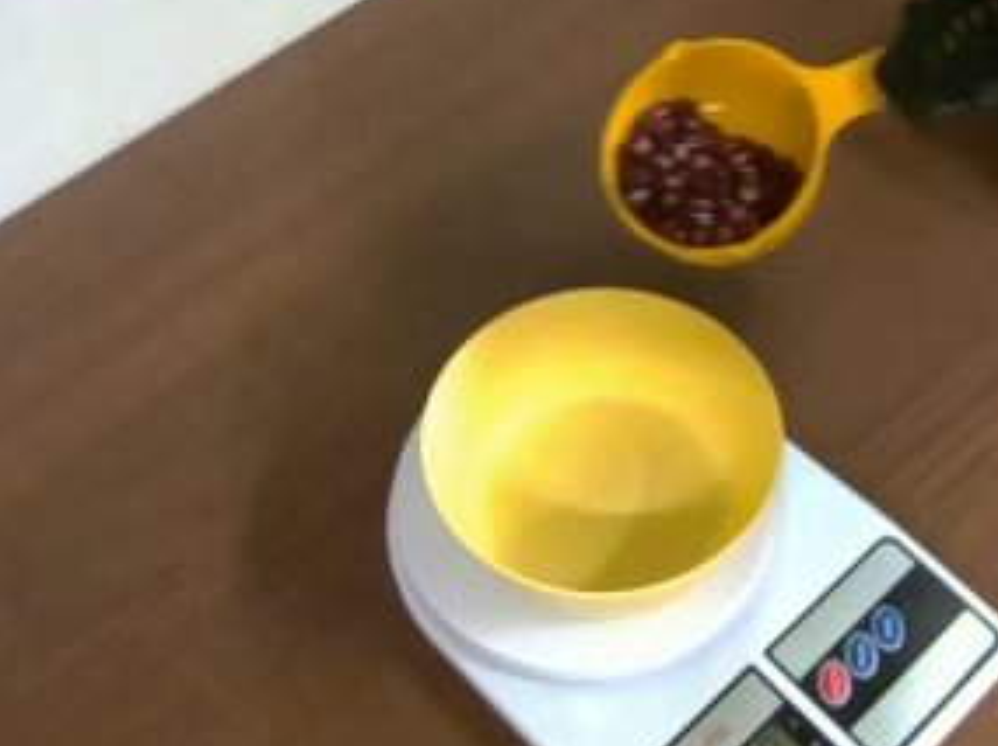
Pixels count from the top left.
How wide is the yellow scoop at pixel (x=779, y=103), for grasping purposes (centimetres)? 6.5 cm.
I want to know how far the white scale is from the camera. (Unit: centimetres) 39.0 cm.
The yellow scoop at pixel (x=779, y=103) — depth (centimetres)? 33.1 cm.
